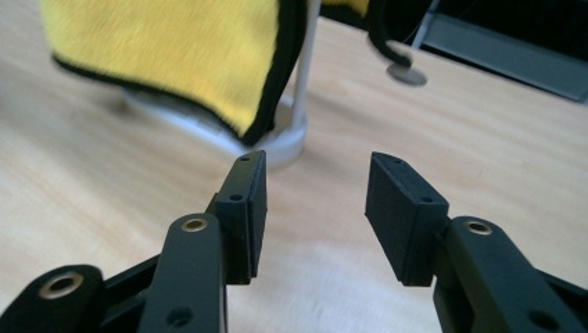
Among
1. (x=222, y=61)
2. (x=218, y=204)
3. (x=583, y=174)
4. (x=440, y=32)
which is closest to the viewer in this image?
(x=218, y=204)

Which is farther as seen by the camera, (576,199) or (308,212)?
(576,199)

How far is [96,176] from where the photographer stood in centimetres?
19.9

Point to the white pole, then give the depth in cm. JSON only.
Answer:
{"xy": [305, 63], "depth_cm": 18.1}

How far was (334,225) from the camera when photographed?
0.645ft

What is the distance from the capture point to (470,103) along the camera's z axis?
0.331m

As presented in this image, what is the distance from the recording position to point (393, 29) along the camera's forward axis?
1.787 meters

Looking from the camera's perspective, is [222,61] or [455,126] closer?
[222,61]

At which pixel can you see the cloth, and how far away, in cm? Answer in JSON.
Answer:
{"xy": [172, 47], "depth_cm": 18.6}

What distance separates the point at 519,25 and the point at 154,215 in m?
1.945

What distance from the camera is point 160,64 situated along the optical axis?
0.191 meters

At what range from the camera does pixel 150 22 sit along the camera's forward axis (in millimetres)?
182

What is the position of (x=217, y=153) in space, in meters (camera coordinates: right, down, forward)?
(-0.057, -0.010, 0.226)

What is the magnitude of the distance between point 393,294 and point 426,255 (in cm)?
10.8

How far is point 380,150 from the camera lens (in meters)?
0.254

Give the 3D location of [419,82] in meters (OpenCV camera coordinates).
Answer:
(0.146, -0.097, 0.349)

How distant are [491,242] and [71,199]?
217 mm

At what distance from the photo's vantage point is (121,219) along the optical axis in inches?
7.06

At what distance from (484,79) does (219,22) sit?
1.154 ft
